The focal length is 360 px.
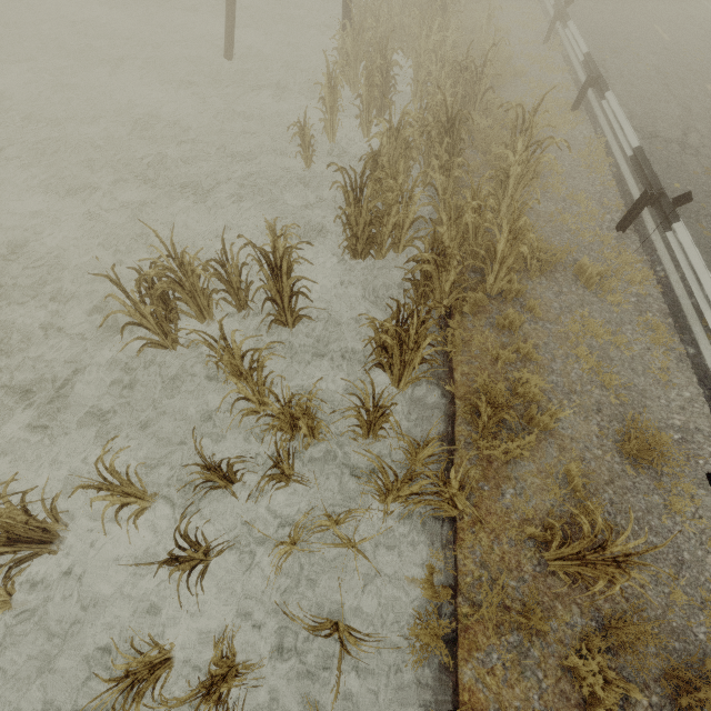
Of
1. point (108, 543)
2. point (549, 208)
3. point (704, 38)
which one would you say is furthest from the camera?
point (704, 38)

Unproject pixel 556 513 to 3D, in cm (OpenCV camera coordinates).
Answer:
(245, 193, 434)

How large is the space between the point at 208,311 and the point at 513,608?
5642mm

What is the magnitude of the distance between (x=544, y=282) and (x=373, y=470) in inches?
178

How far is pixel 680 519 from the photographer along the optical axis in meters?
4.36

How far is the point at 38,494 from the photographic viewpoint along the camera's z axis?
4.61m

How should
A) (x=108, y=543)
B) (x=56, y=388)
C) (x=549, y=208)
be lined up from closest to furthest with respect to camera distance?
(x=108, y=543), (x=56, y=388), (x=549, y=208)

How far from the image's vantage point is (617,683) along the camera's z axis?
10.8 feet

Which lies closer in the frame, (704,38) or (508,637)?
(508,637)

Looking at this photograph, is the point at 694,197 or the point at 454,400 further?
the point at 694,197

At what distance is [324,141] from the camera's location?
9.12 m

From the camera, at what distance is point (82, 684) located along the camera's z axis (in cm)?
370

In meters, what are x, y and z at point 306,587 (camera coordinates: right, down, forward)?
(-0.58, 2.73, 4.19)

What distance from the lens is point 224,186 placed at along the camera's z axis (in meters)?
8.03

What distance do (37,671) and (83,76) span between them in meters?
14.2

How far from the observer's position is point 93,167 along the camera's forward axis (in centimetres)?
823

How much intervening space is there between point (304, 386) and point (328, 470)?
134 centimetres

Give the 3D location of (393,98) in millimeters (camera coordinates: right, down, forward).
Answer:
(1130, -7585, 10484)

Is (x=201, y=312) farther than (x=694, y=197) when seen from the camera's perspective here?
No

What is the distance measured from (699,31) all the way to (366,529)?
823 inches

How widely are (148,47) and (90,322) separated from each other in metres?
11.4

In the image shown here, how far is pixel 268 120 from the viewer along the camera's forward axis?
9578 mm

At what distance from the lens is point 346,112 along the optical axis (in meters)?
9.94
